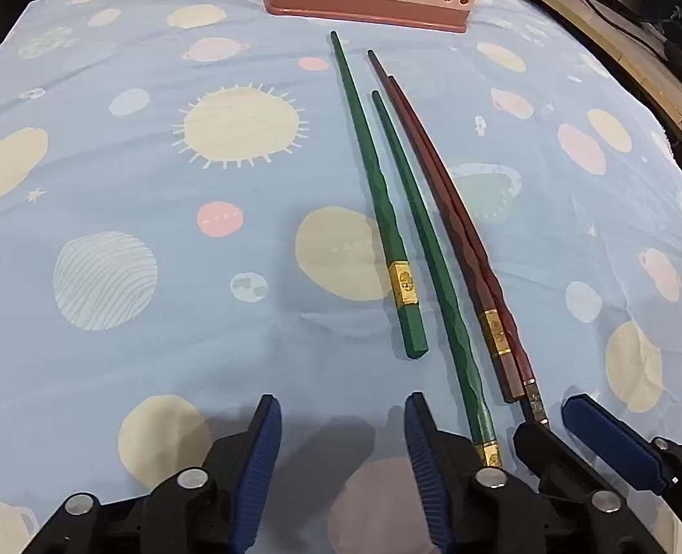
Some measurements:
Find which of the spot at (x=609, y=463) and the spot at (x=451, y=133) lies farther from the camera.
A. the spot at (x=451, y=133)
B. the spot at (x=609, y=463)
A
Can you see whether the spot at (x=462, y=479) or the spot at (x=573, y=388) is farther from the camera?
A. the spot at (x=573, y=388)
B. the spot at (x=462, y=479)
A
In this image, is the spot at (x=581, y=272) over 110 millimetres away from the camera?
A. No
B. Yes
B
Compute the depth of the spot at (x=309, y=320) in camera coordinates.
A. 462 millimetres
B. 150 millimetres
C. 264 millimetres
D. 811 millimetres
B
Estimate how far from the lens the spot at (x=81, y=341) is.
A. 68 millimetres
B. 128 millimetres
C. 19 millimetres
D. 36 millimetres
B
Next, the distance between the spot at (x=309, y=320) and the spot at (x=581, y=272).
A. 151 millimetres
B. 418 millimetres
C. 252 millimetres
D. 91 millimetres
A
